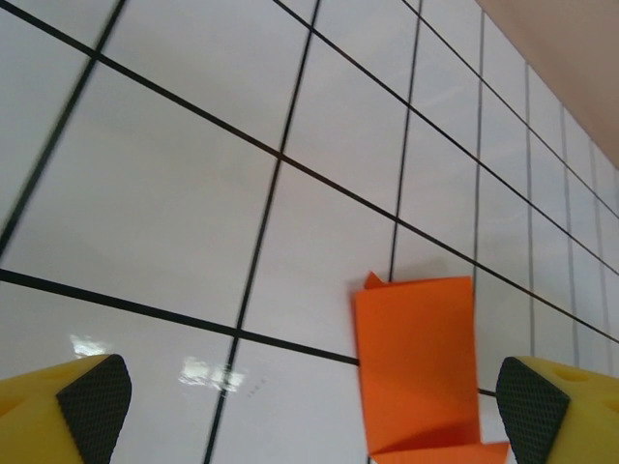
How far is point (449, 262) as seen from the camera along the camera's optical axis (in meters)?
0.298

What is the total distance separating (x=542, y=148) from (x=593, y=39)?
15.2 cm

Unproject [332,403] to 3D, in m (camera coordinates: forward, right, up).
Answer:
(0.209, 0.013, -0.093)

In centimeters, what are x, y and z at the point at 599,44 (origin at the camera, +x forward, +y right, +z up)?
(46.8, 36.0, 23.4)

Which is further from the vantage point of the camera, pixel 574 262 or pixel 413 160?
pixel 574 262

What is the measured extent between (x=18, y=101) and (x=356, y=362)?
8.06 inches

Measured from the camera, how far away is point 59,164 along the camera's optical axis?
0.151 m

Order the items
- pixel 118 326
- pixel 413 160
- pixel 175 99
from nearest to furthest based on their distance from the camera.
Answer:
pixel 118 326 < pixel 175 99 < pixel 413 160

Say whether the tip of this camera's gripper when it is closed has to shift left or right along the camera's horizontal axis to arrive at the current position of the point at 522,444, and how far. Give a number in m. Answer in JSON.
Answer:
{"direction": "right", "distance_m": 0.046}

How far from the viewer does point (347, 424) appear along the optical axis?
0.213 metres

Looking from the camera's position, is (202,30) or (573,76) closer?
(202,30)

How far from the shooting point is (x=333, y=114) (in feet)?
0.819

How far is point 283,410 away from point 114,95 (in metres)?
0.169

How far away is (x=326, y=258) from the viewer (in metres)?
0.225

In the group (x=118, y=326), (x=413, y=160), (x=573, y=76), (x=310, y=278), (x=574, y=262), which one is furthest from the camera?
(x=573, y=76)

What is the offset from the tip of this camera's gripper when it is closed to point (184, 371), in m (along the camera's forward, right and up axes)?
(0.072, -0.055, -0.026)

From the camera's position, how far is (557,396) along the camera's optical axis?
0.072 meters

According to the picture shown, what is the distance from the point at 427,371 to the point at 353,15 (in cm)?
25.6

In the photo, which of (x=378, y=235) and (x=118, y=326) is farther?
(x=378, y=235)

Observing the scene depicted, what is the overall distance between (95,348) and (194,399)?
4.7cm

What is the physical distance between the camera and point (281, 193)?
0.703ft

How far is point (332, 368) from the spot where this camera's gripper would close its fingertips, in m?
0.127

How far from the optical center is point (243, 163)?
0.202m

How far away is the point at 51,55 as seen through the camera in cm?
15.7

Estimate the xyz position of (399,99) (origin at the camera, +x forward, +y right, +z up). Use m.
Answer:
(0.298, 0.072, 0.106)

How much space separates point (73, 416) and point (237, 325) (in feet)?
0.364

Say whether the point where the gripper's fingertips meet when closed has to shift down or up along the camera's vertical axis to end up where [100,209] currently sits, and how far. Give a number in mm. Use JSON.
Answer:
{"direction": "up", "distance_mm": 45}
